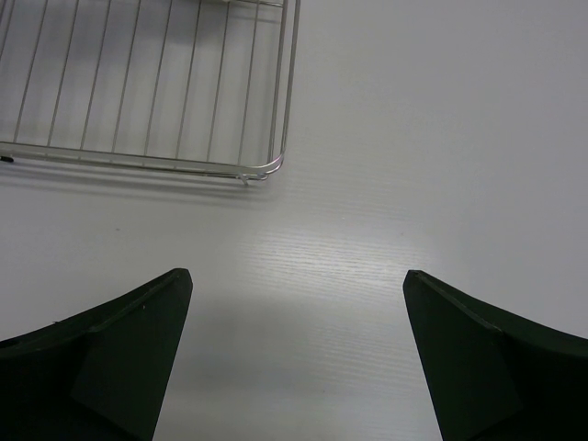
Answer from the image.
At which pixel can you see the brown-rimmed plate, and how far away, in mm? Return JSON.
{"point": null, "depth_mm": null}
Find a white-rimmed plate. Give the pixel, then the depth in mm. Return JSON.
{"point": null, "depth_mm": null}
